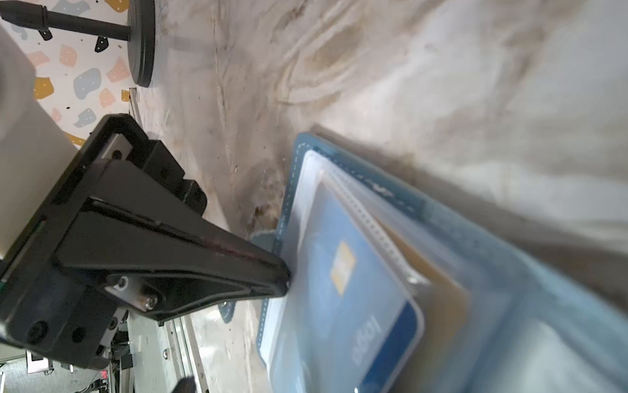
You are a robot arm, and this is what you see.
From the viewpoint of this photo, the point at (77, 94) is 51.3 cm away.
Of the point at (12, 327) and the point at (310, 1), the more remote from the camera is the point at (310, 1).
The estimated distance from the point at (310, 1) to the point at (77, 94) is 58.2 cm.
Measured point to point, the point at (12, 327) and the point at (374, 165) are 12.3 cm apart.
